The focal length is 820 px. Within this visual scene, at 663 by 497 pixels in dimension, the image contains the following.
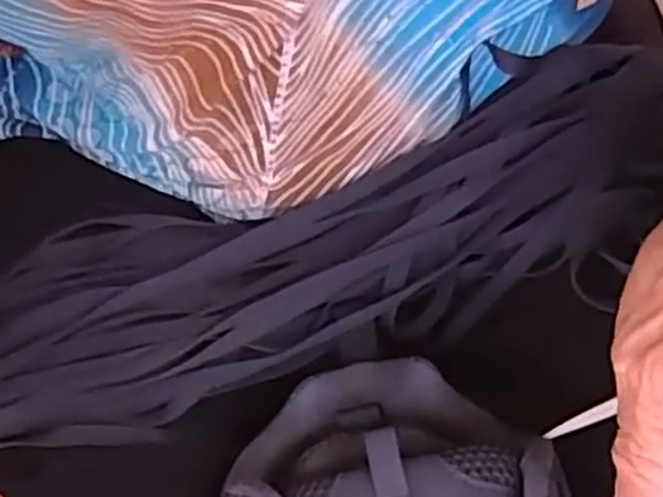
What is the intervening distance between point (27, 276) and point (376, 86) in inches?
6.06

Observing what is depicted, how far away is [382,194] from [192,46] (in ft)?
0.295

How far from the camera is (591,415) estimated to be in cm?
28.6

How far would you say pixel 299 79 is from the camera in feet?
1.015

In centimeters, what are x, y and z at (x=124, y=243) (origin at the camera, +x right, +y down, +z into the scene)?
(-8.2, -0.2, 32.5)

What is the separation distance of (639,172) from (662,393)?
0.427 ft

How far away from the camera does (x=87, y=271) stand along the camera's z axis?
12.57 inches

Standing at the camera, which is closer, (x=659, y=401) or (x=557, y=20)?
(x=659, y=401)

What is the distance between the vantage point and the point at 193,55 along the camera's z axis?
0.302 metres

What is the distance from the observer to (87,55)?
0.305 m

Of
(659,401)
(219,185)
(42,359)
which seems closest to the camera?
(659,401)

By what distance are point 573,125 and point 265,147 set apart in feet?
0.392

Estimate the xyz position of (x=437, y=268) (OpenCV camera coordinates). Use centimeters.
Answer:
(4.1, 0.8, 31.9)

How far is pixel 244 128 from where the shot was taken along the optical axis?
32.2cm

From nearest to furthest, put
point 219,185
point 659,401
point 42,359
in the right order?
1. point 659,401
2. point 42,359
3. point 219,185

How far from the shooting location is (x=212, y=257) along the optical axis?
1.062 feet

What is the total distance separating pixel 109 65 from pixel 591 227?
0.189m

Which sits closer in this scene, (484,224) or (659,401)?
(659,401)

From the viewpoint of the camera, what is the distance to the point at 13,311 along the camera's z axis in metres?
0.310

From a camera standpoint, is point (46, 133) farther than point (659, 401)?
Yes

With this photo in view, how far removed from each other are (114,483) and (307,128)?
0.505ft

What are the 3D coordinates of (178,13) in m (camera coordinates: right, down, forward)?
(-0.051, -0.078, 0.276)

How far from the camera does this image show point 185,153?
0.329 metres
